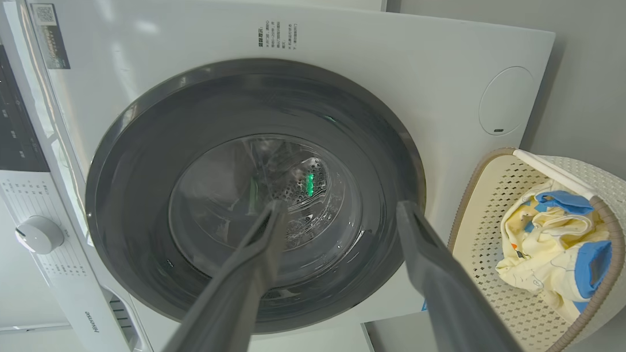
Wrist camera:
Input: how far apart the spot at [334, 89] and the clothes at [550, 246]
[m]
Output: Somewhere around 0.339 metres.
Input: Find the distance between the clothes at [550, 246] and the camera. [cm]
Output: Looks like 33.6 centimetres.
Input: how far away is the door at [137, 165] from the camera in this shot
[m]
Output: It's 0.355 metres away.
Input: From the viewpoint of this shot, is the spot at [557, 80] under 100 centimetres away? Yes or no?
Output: yes
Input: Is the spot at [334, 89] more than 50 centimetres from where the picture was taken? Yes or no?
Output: no
